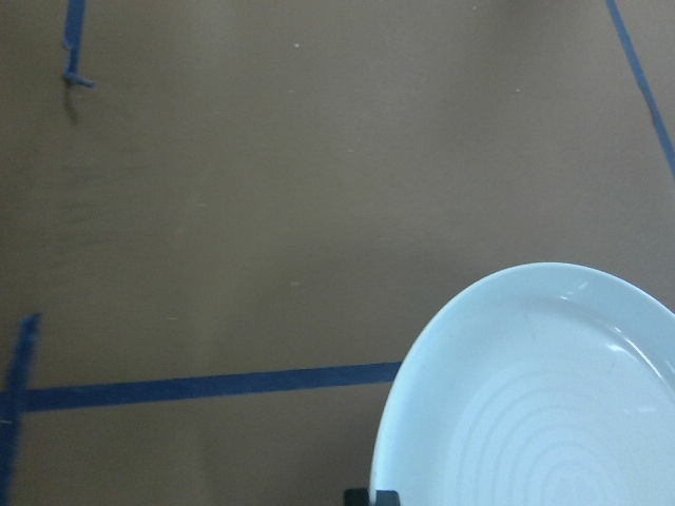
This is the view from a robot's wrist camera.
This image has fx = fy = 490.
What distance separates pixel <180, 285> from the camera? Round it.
24 centimeters or so.
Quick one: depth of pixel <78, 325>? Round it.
I'd estimate 22 centimeters.
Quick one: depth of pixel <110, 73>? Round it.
Somewhere near 27 centimeters.
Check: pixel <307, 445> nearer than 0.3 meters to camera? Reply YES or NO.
YES.
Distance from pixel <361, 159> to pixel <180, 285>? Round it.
Around 12 centimeters.
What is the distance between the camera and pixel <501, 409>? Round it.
Approximately 21 centimeters.
